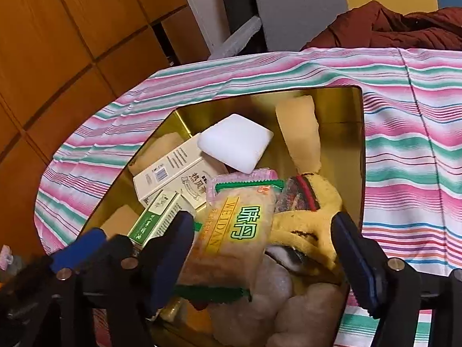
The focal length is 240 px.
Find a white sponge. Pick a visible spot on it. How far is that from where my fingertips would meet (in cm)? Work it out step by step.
Where the fingertips would meet: pixel (263, 216), depth ≈ 12.9 cm
White sponge: pixel (235, 141), depth ≈ 22.5 cm
Ahead = object depth − fingertip depth = 22.5 − 12.9 = 9.6 cm
Right of the fingertips ≈ -2.5 cm
Down from the fingertips ≈ -4.4 cm
Distance = √(ahead² + right² + down²) = √(9.6² + (-2.5)² + (-4.4)²) = 10.9 cm
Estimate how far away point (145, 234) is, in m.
0.172
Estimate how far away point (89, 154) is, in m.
0.476
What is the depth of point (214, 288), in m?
0.118
